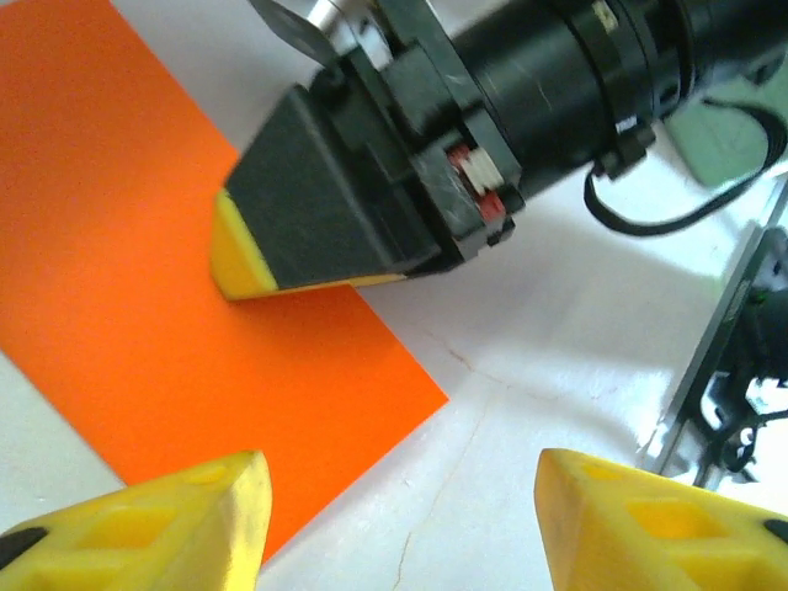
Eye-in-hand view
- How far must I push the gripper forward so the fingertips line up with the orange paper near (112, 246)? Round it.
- It's 0.09 meters.
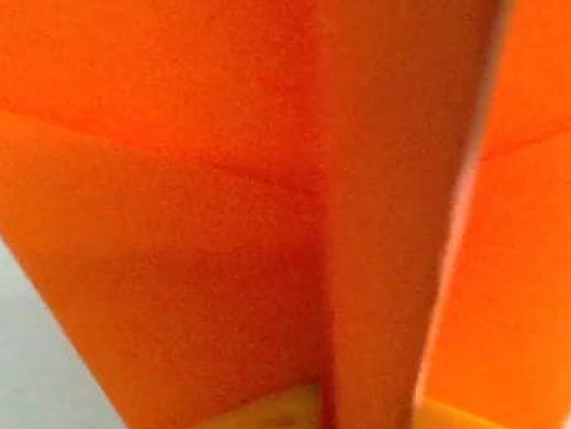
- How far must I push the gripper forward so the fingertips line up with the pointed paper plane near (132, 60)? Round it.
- It's 0.01 meters.
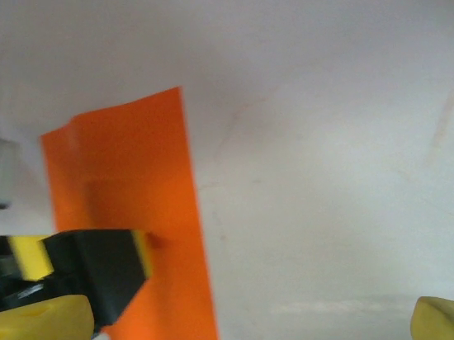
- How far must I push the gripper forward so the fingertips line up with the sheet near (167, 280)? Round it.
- It's 0.12 meters.
